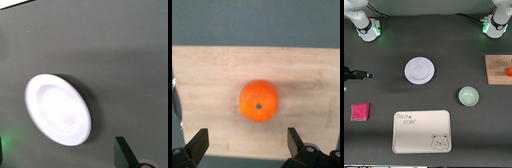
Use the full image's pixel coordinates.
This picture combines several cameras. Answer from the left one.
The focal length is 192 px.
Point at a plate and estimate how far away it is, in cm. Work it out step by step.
Position in the image: (58, 109)
Opposite edges: (32, 78), (84, 142)
Size in pixels = √((84 − 32)² + (142 − 78)²) = 82 px
True size ≈ 22.1 cm
Distance = focal length × true size ÷ size in pixels = 192 × 22.1 ÷ 82 = 51.7 cm
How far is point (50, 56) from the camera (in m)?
0.52
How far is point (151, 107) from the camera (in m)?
0.40
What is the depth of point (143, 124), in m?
0.42
